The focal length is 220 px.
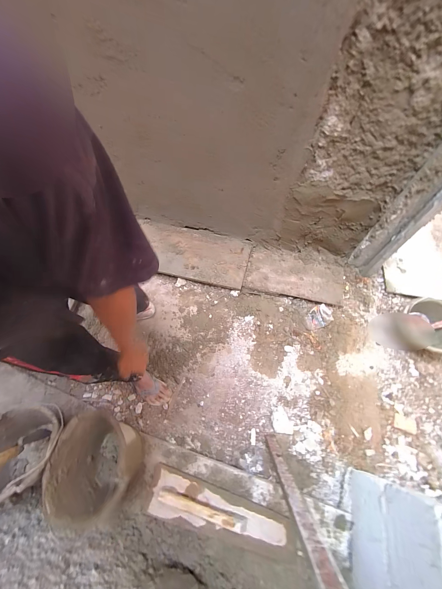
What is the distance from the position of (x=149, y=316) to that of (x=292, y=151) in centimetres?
99.1

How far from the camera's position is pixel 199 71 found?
0.70 meters

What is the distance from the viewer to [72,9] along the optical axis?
2.172ft

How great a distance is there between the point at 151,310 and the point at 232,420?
661mm

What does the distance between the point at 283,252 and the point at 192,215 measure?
1.817 feet

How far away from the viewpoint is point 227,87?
70.4 centimetres

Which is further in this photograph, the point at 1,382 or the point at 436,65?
the point at 1,382

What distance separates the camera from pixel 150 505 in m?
0.78

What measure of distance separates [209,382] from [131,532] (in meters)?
0.55

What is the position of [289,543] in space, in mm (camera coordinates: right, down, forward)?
(219, 798, 710)

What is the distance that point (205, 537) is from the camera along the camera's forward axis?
75.5cm

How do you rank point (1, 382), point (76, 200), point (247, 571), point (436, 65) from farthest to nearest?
point (1, 382) → point (247, 571) → point (436, 65) → point (76, 200)

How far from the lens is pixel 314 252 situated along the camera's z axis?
4.017 ft

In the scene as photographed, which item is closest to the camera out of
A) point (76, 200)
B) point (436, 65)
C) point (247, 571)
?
point (76, 200)

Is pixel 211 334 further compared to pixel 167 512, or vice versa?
pixel 211 334

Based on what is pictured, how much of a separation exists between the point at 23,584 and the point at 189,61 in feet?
4.74

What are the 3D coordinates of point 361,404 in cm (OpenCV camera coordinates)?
(59.9, 46.9, 94.4)

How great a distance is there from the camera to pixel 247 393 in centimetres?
100.0

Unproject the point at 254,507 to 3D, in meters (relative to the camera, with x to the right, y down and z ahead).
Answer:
(0.119, 0.748, 0.779)

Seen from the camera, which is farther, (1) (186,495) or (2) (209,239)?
(2) (209,239)

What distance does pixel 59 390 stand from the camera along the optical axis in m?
1.01

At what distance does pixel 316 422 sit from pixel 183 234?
115.9 centimetres

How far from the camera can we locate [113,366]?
771 mm
